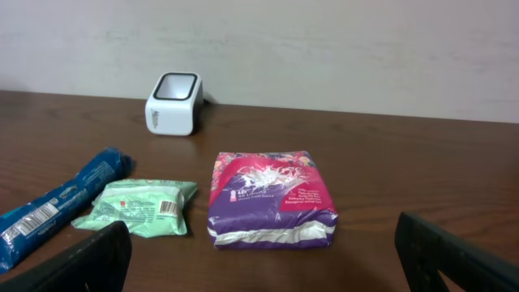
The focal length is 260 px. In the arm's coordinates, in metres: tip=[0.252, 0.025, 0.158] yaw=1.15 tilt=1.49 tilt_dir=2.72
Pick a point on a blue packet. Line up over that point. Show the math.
Blue packet: pixel (33, 222)
Going straight down, the gripper lands: below the picture
Offset right in the picture ≈ -0.237 m
Offset up in the picture ≈ 0.136 m
Picture right, in the arm's axes = (cos(yaw), sin(yaw)) = (cos(1.15), sin(1.15)) = (0.408, 0.913)
Picture up, in the arm's axes = (-sin(yaw), cos(yaw)) = (-0.913, 0.408)
Move = offset right × picture right + offset up × picture up = -0.237 × (0.408, 0.913) + 0.136 × (-0.913, 0.408) = (-0.221, -0.161) m
Target = tip + move = (0.252, 0.025) + (-0.221, -0.161) = (0.031, -0.136) m
Distance to move = √((-0.221)² + (-0.161)²) = 0.273 m
Already lined up (within 0.02 m)? 0.273 ≥ 0.02, so no
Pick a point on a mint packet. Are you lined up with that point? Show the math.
Mint packet: pixel (141, 202)
Going straight down, the gripper lands: below the picture
Offset right in the picture ≈ -0.132 m
Offset up in the picture ≈ 0.165 m
Picture right, in the arm's axes = (cos(yaw), sin(yaw)) = (cos(1.15), sin(1.15)) = (0.408, 0.913)
Picture up, in the arm's axes = (-sin(yaw), cos(yaw)) = (-0.913, 0.408)
Move = offset right × picture right + offset up × picture up = -0.132 × (0.408, 0.913) + 0.165 × (-0.913, 0.408) = (-0.205, -0.053) m
Target = tip + move = (0.252, 0.025) + (-0.205, -0.053) = (0.047, -0.028) m
Distance to move = √((-0.205)² + (-0.053)²) = 0.212 m
Lined up (within 0.02 m)? 0.212 ≥ 0.02, so no
